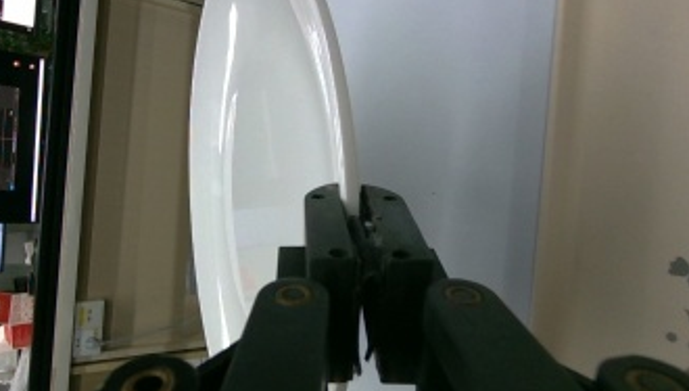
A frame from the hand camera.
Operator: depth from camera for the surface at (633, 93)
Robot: 16.8 cm
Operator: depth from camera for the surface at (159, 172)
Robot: 140.6 cm
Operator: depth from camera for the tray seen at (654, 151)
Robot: 16.2 cm
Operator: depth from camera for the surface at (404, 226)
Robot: 9.4 cm
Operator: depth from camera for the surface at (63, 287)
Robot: 101.5 cm
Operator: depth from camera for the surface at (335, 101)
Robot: 11.0 cm
